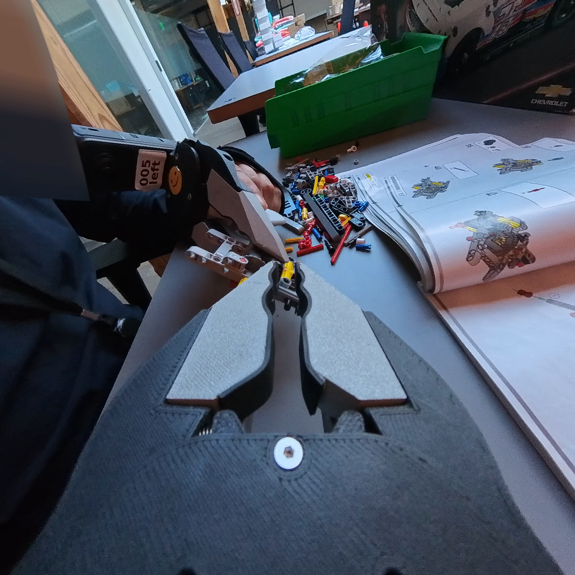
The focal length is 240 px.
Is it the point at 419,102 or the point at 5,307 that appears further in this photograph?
the point at 419,102

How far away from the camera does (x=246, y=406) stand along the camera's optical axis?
0.070 meters

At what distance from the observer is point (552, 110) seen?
32.6 cm

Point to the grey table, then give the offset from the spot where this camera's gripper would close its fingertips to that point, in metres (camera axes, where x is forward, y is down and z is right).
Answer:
(389, 280), offset (0.064, 0.007, 0.092)

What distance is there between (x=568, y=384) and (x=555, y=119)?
381 millimetres

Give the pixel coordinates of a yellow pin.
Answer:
[287,270]

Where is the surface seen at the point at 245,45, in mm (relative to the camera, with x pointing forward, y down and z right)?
(3637, -3655, -634)

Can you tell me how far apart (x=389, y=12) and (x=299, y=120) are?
334 mm

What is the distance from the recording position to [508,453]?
123 mm

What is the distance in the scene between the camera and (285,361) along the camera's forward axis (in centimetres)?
19.2

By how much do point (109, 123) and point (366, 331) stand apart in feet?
3.616

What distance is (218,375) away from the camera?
0.070m

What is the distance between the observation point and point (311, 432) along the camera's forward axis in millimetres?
154

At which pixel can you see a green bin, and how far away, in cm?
[351,102], 40.9 cm

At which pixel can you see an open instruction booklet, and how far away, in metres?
[482, 217], 0.179 metres

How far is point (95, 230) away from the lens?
1.189 feet

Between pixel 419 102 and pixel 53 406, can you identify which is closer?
pixel 53 406

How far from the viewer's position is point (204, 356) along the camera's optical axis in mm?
76

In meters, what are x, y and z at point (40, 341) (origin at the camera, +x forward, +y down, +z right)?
(0.219, 0.049, -0.224)

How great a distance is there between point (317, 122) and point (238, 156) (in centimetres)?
27.2

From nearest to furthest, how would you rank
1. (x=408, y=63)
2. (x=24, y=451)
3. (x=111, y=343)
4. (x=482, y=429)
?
(x=482, y=429) → (x=24, y=451) → (x=111, y=343) → (x=408, y=63)
